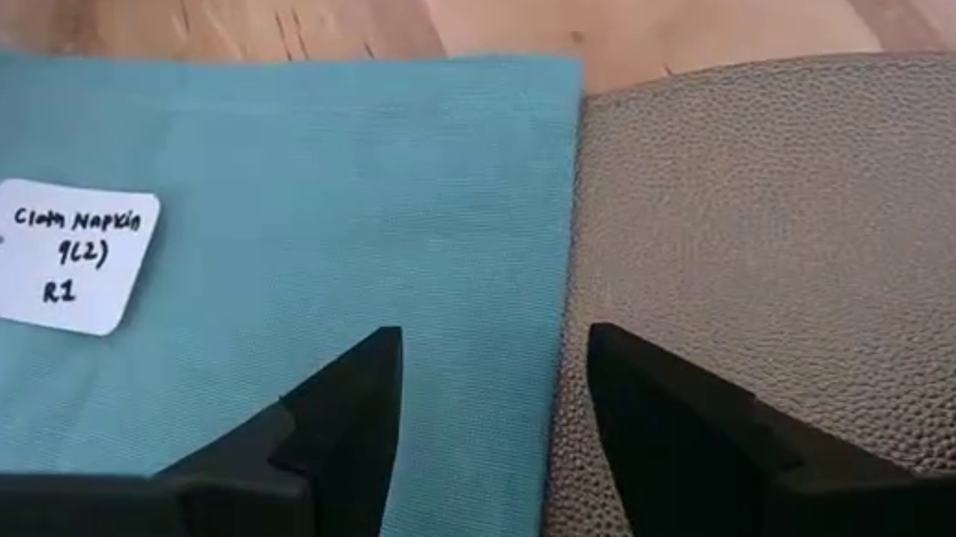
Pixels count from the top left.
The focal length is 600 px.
**To get my fingers lined up with the white paper label near (50,259), which way and how far do I move sideways?**
0.109m to the left

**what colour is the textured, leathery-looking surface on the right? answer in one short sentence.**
it's a greyish brown.

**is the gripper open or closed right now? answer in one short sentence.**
the gripper is open.

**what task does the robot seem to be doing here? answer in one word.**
folding

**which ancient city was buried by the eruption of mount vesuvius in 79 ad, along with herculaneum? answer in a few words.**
pompeii

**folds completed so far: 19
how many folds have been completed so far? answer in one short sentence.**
19 folds have been completed so far.

**How far does the arm still need to advance before the fingertips are even with the white paper label near (50,259)?**
0.041m

